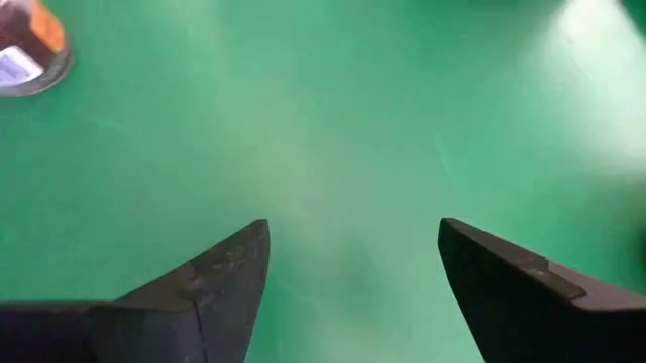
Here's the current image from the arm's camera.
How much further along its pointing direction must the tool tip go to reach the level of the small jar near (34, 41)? 1.7 inches
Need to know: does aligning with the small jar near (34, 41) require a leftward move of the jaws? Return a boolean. true
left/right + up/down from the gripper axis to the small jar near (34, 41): 4.9 inches to the left, then 2.5 inches up
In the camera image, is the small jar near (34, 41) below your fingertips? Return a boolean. false
